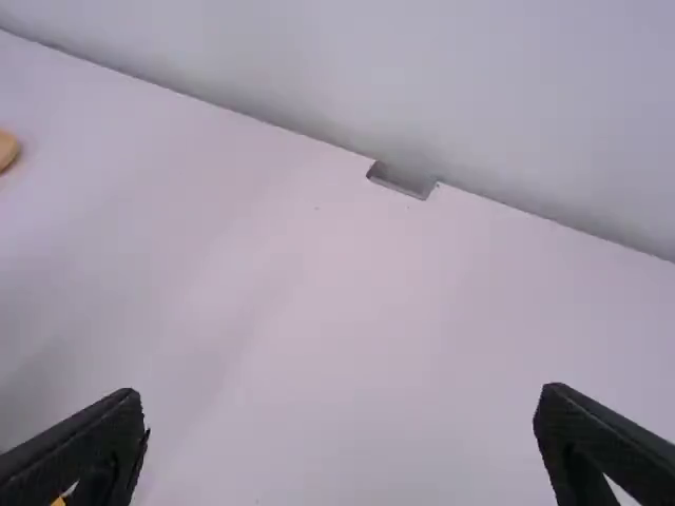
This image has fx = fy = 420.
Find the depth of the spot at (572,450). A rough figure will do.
3 inches
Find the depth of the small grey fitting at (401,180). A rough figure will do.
16 inches
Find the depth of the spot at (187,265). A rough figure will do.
14 inches
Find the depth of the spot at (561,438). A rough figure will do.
3 inches
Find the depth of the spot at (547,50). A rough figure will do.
12 inches
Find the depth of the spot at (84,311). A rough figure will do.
13 inches
